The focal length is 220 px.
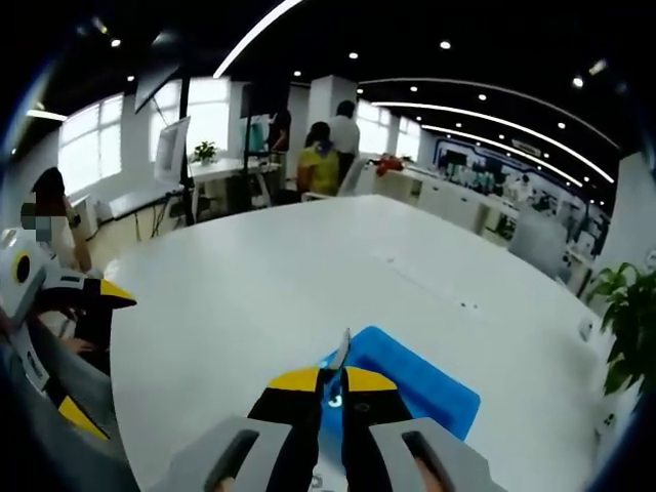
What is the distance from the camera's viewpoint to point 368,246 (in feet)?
1.813

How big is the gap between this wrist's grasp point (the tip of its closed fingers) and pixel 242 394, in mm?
156

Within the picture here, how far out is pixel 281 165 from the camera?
2231 mm

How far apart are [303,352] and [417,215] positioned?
795 mm

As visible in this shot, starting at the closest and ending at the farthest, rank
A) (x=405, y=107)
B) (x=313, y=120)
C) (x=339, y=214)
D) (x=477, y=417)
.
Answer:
(x=477, y=417) < (x=339, y=214) < (x=313, y=120) < (x=405, y=107)

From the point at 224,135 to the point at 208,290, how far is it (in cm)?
428.8

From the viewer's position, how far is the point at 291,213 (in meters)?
0.716

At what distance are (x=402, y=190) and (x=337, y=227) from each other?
285.6 centimetres

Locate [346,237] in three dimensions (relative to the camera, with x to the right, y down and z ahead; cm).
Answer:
(4.6, -6.9, 58.8)

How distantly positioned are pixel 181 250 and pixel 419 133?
21.477ft

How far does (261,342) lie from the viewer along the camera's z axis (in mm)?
271

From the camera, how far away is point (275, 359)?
0.251 metres

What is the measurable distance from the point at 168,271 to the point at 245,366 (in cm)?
30.0

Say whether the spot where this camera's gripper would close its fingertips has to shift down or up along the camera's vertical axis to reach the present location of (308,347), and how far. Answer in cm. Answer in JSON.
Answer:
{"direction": "down", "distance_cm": 5.3}

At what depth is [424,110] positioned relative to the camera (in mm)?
4229

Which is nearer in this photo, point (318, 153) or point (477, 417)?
point (477, 417)

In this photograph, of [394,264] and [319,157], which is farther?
[319,157]

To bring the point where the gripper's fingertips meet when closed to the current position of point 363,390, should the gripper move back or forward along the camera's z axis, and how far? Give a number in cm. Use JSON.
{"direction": "back", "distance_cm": 5.0}

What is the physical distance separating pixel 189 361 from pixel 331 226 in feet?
1.719

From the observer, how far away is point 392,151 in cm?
531.0

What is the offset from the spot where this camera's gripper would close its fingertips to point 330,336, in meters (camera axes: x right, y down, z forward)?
(-0.004, 0.043, 0.170)

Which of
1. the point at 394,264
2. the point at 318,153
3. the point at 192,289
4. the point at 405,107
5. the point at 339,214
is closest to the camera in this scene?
the point at 192,289

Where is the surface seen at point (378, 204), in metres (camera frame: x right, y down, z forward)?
(0.218, -0.260, 0.934)

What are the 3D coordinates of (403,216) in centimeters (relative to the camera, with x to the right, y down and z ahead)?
(29.3, -18.3, 82.3)

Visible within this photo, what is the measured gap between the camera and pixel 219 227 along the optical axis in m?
0.579

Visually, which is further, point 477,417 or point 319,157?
point 319,157

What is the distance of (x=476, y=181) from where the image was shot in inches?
152.30
